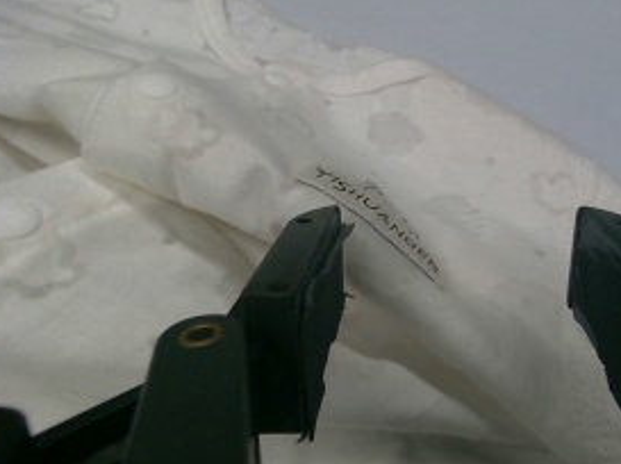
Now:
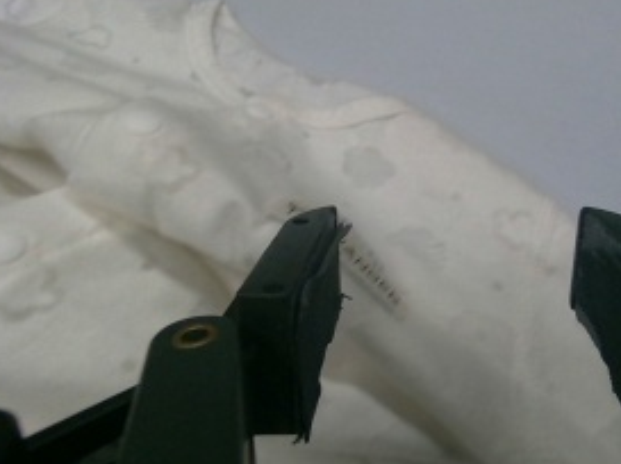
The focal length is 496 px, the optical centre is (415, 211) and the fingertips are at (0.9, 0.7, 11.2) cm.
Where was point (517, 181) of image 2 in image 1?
[554, 142]
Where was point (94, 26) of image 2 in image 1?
out of view
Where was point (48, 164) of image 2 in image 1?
[60, 138]
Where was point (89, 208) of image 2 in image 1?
[105, 179]
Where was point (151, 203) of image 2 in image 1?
[170, 171]
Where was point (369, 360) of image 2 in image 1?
[412, 331]
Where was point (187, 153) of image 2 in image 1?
[206, 117]
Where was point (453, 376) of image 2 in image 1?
[502, 347]
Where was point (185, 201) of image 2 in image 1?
[206, 167]
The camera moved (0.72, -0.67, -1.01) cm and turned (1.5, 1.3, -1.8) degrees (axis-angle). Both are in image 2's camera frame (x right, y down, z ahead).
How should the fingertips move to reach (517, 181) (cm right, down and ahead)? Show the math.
In image 1: (554, 142)
Lens distortion: small
Corrected for the turn = (554, 142) rotated by (-1.5, -1.3, 1.8) degrees = (543, 160)
Shift in x = 543 - 517 = 26 px
Pixels from centre = 543 - 415 = 128 px
Depth = (focal length · move right - pixels from centre · move ahead) / shift = (496 · 0.72 - 128 · (-1.01)) / 26 = (357.12 - (-129.28)) / 26 = 486.4 / 26 = 18.7 cm
Right of the camera = (x - centre x) · depth / focal length = (517 - 415) · 18.7 / 496 = 3.8 cm
Down from the camera = (y - centre y) · depth / focal length = (181 - 211) · 18.7 / 496 = -1.1 cm
From the fingertips = (right, down, depth) - fingertips = (3.8, -1.1, 18.7) - (0.9, 0.7, 11.2) = (2.9, -1.8, 7.5) cm
If I closed now, would that point be between the fingertips? no
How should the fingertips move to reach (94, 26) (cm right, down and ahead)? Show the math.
In image 1: out of view, so can't triangulate
Depth ≈ 21.3 cm
Right of the camera = (x - centre x) · depth / focal length = (94 - 415) · 21.3 / 496 = -13.8 cm
Down from the camera = (y - centre y) · depth / focal length = (26 - 211) · 21.3 / 496 = -7.9 cm
From the fingertips = (right, down, depth) - fingertips = (-13.8, -7.9, 21.3) - (0.9, 0.7, 11.2) = (-14.7, -8.6, 10.1) cm
If I closed now, would that point be between the fingertips? no
